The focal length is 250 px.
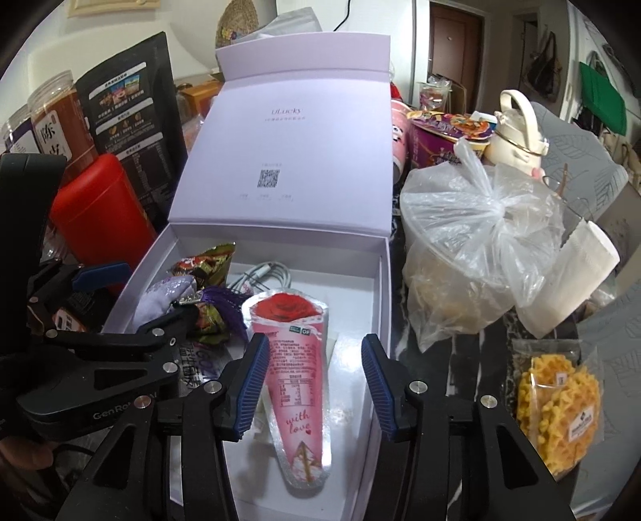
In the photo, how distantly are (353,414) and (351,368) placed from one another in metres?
0.04

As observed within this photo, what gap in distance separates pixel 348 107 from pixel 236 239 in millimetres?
180

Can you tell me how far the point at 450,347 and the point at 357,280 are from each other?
0.356 ft

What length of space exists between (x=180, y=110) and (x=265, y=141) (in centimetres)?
28.4

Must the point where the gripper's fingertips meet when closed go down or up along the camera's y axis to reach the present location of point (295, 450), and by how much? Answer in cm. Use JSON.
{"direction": "down", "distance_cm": 6.4}

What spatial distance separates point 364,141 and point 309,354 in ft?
0.63

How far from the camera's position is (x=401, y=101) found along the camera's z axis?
0.45 meters

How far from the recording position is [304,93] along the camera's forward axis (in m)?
0.23

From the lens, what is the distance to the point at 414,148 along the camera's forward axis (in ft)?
0.98

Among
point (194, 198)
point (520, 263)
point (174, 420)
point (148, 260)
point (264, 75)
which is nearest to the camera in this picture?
point (174, 420)

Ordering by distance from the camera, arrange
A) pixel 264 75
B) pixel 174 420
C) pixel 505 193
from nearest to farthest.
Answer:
pixel 174 420 < pixel 505 193 < pixel 264 75

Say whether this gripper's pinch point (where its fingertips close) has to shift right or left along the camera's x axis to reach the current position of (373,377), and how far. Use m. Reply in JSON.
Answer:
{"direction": "right", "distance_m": 0.023}

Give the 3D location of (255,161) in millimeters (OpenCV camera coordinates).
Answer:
(-58, -109, 219)

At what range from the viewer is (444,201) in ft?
0.52

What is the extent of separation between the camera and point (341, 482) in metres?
0.13

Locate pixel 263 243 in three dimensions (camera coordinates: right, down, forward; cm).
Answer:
(-4.8, -2.8, 22.4)

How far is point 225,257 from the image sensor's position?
21.2 cm

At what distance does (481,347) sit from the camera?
0.599 ft

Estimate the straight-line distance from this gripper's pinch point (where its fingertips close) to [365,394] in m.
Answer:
0.08

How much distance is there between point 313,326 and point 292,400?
64mm

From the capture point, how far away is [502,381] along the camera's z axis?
15.9 cm

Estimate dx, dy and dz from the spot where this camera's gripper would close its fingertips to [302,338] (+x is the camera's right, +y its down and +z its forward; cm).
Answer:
(-1.0, 1.1, 4.7)

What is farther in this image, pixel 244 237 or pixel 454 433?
pixel 244 237

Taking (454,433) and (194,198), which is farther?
(194,198)

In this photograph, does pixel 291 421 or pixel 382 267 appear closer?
pixel 291 421

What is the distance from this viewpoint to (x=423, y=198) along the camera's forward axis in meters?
0.17

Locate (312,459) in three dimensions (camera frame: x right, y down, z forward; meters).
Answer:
(-0.002, 0.105, 0.110)
